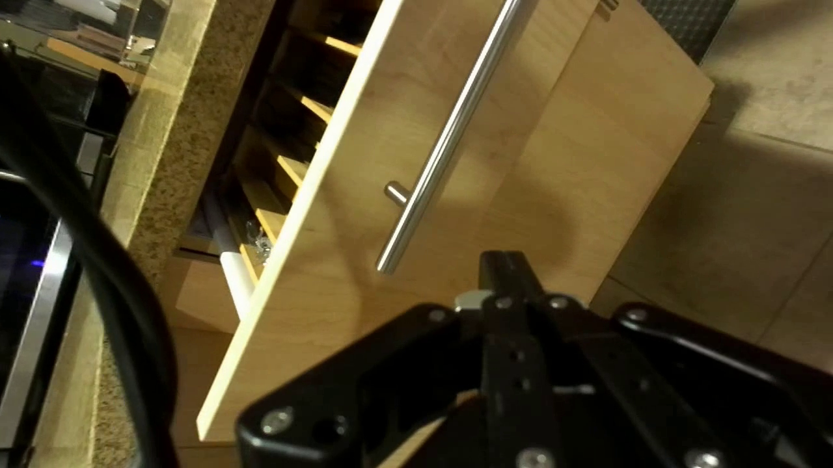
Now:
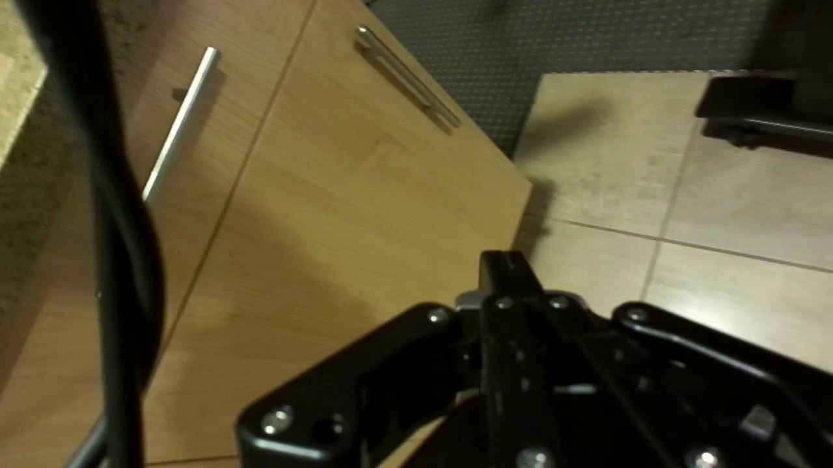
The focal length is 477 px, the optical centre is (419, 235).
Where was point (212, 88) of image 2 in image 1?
out of view
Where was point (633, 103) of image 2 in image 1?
out of view
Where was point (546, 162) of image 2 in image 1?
[744, 60]
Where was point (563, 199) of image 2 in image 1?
[758, 106]
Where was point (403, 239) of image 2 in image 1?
[539, 134]
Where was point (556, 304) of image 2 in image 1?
on the gripper
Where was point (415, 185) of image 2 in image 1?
[558, 78]
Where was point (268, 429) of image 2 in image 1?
on the gripper
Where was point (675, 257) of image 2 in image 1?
out of view
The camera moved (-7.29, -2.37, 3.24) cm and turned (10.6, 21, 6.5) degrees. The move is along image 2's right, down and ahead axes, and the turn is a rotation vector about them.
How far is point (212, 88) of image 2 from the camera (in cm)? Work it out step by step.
Same point in image 1: out of view, so can't triangulate
Depth by eye ≈ 40.5 cm
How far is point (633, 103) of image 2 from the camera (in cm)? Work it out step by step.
Same point in image 1: out of view, so can't triangulate
Depth by eye ≈ 99.8 cm
